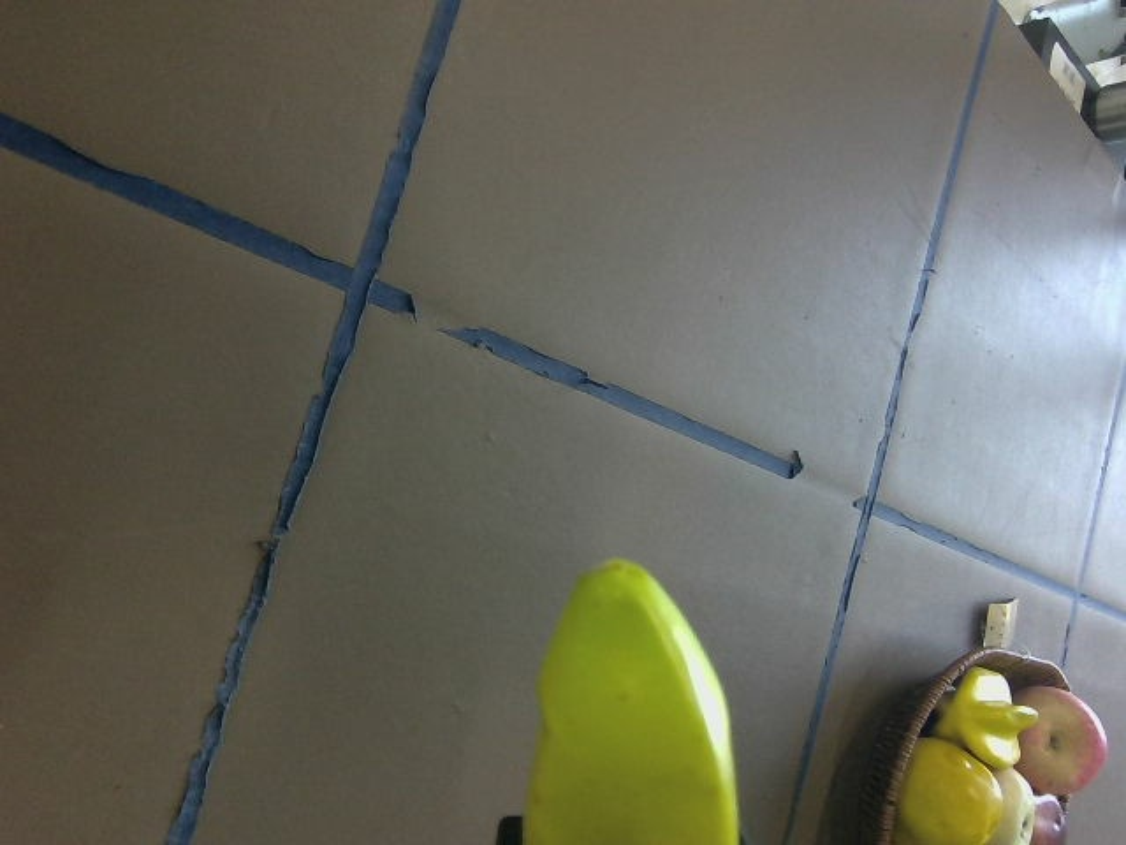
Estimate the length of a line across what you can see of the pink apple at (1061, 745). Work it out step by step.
Actual span ≈ 8.0 cm
Edges: (1059, 689), (1064, 793)
Span in pixels = √((1064 - 1059)² + (793 - 689)²) = 104 px
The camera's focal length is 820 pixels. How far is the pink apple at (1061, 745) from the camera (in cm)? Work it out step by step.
Distance = focal length × actual span / span in pixels = 820 × 8.0 / 104 = 63.1 cm
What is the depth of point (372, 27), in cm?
32.5
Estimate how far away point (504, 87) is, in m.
0.364
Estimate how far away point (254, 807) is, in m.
0.323
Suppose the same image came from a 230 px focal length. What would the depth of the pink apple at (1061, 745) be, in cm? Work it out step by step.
Distance = focal length × actual span / span in pixels = 230 × 8.0 / 104 = 17.7 cm
